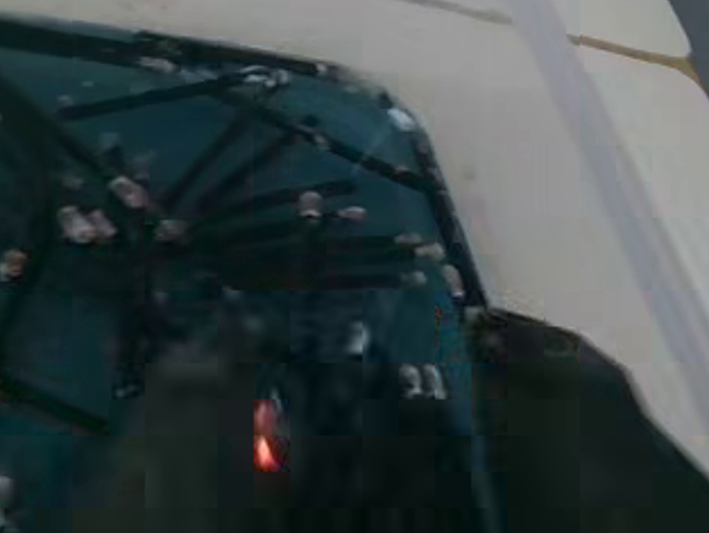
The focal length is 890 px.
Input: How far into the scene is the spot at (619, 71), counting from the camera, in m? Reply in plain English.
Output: From the viewpoint of this photo, the spot at (619, 71) is 0.294 m away.
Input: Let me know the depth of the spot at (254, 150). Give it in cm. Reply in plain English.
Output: The spot at (254, 150) is at a depth of 15.9 cm.
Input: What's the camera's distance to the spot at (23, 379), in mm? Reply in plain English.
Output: The depth of the spot at (23, 379) is 119 mm.
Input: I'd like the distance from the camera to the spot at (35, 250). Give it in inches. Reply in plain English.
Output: The estimated depth of the spot at (35, 250) from the camera is 5.1 in.
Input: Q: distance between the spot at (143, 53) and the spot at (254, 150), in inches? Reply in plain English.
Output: Measured in 3D, the distance from the spot at (143, 53) to the spot at (254, 150) is 1.1 in.
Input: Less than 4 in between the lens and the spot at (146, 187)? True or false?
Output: False.
